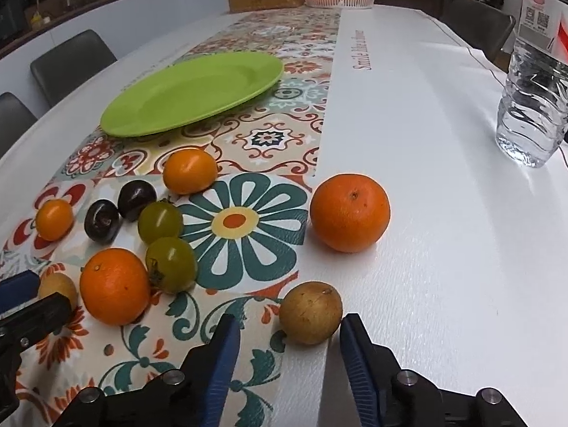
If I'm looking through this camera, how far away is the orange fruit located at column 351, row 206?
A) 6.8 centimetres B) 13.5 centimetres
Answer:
B
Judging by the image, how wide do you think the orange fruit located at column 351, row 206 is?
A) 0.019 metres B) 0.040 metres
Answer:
B
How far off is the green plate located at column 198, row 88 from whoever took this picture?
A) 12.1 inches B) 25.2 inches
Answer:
A
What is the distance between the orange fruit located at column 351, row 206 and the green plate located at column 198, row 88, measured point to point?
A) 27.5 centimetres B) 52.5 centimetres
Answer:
A
